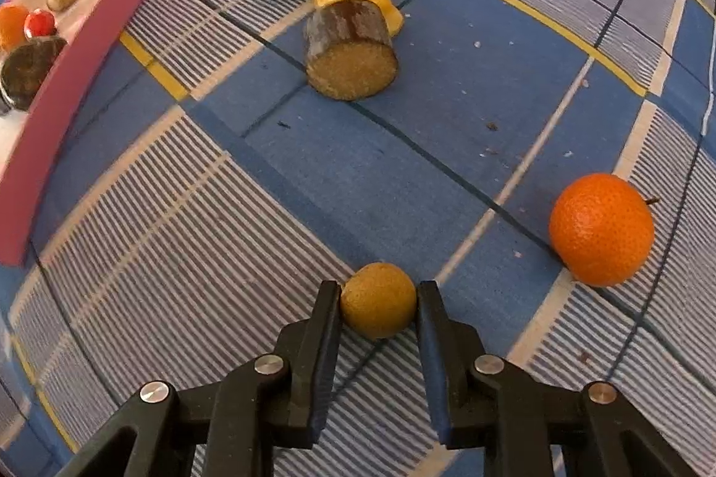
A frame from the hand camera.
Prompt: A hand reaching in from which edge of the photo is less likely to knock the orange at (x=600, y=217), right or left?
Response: left

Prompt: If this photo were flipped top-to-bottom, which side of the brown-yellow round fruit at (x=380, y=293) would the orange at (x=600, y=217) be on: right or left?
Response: right

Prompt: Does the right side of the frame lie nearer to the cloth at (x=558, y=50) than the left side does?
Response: yes

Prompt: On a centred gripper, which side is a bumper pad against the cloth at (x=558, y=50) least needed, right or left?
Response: left

